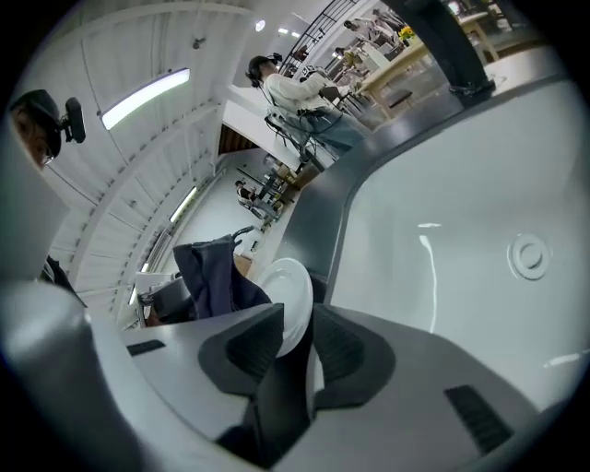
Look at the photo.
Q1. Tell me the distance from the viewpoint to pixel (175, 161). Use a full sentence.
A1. The depth of pixel (175, 161) is 7.2 ft.

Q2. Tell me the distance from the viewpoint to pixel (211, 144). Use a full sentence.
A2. The depth of pixel (211, 144) is 9.5 ft.

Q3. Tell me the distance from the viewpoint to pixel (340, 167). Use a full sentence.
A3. The depth of pixel (340, 167) is 0.8 ft.

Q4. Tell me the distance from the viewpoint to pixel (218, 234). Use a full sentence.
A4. The depth of pixel (218, 234) is 13.7 ft.

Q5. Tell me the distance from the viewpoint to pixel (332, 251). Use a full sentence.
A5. The depth of pixel (332, 251) is 0.5 ft.

